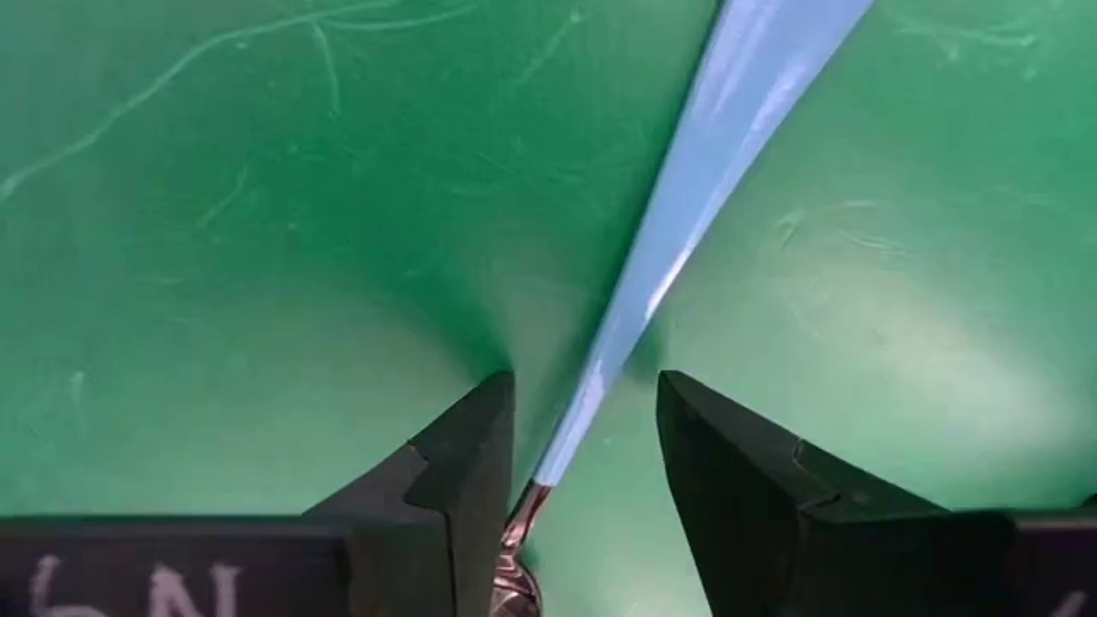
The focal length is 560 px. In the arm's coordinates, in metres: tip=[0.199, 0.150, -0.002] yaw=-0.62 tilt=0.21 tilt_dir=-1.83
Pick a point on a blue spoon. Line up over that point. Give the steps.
Blue spoon: at (688, 223)
Spot straight below the gripper: (594, 381)
Offset right in the picture ≈ 0.016 m
Offset up in the picture ≈ 0.033 m
Picture right, in the arm's axes = (cos(yaw), sin(yaw)) = (cos(-0.62), sin(-0.62)) = (0.814, -0.581)
Picture up, in the arm's axes = (-sin(yaw), cos(yaw)) = (0.581, 0.814)
Move = offset right × picture right + offset up × picture up = 0.016 × (0.814, -0.581) + 0.033 × (0.581, 0.814) = (0.032, 0.018) m
New position = tip + move = (0.199, 0.150) + (0.032, 0.018) = (0.231, 0.168) m
Distance to move = √(0.032² + 0.018²) = 0.037 m
Lined up already (within 0.02 m)? 0.037 ≥ 0.02, so no
